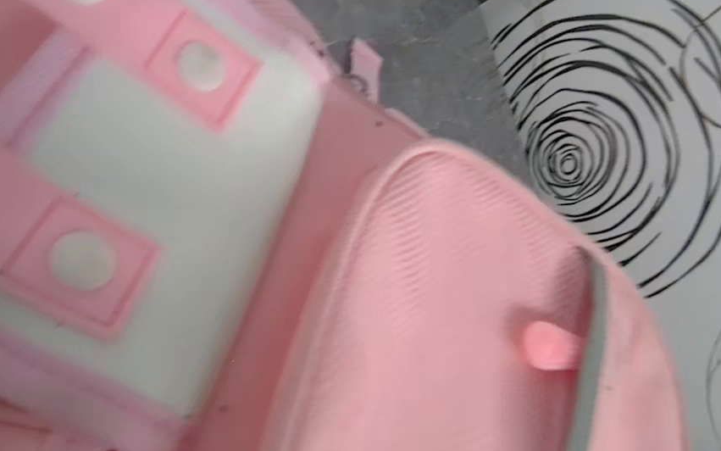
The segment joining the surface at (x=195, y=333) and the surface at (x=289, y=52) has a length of 3.5 in.
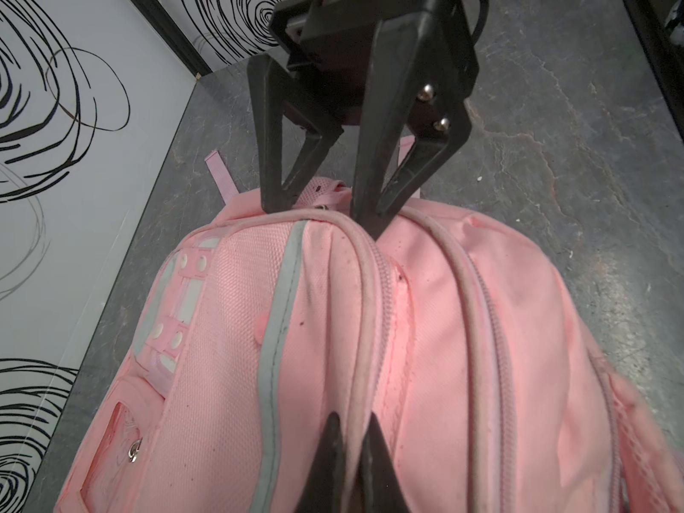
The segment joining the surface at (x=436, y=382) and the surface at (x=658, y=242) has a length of 9.8 in.
